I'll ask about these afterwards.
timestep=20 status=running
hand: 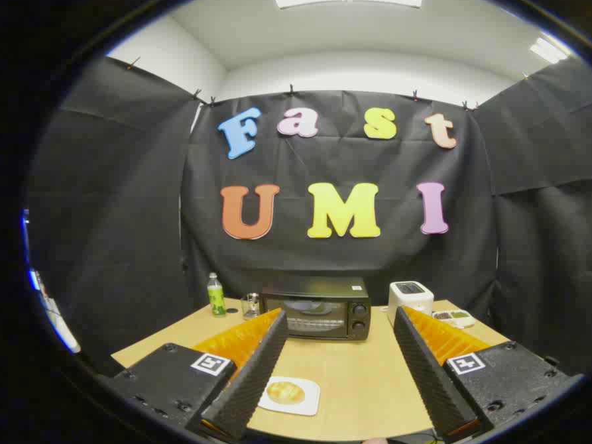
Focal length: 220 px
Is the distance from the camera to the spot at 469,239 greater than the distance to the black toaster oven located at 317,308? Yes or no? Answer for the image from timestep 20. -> Yes.
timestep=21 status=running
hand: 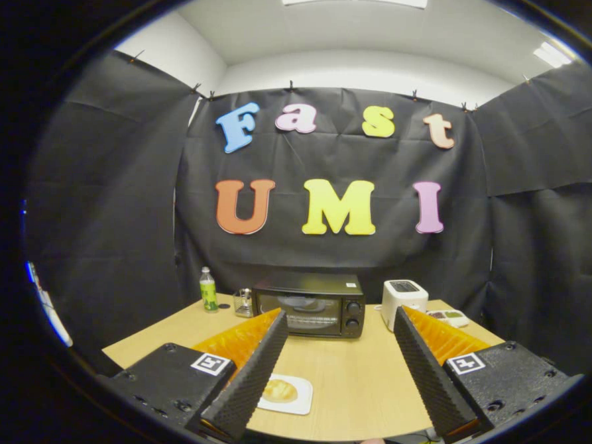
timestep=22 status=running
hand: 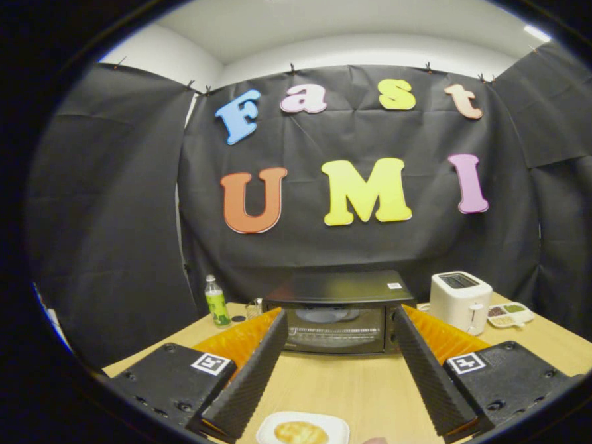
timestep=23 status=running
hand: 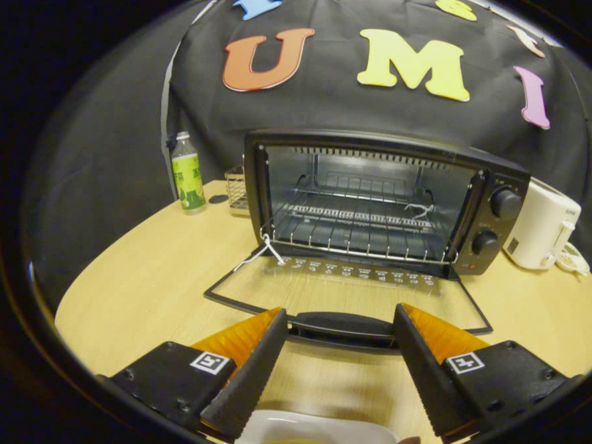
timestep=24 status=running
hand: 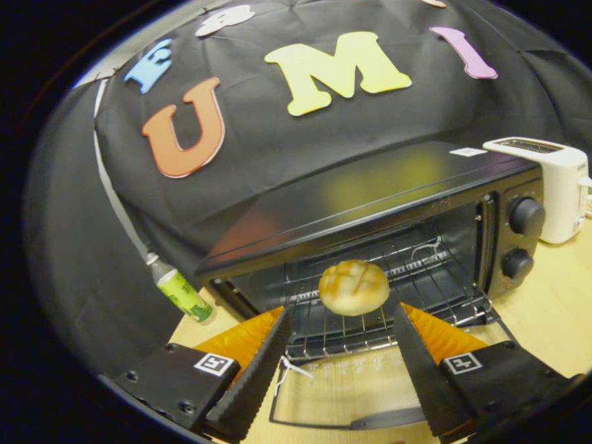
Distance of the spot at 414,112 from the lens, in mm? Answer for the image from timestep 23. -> 461
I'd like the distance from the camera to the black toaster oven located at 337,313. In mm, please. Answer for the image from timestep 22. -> 383
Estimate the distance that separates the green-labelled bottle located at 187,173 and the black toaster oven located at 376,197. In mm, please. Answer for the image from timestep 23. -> 394
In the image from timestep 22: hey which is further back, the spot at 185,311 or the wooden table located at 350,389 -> spot at 185,311
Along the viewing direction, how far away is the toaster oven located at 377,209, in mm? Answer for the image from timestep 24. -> 136
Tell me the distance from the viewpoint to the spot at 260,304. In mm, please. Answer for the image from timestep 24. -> 211
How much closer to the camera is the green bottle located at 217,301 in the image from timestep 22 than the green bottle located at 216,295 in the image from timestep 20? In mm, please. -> 151
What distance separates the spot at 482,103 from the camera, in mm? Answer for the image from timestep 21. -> 908
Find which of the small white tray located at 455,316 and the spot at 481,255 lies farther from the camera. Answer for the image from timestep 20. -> spot at 481,255
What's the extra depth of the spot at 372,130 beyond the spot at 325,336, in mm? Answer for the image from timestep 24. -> 234
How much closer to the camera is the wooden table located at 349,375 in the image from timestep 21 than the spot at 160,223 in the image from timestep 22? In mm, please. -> 496
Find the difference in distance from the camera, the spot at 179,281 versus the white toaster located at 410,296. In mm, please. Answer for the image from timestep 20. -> 482
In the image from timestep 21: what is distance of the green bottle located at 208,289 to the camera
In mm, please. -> 746
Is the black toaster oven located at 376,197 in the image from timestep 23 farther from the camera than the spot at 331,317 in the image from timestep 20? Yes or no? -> No.
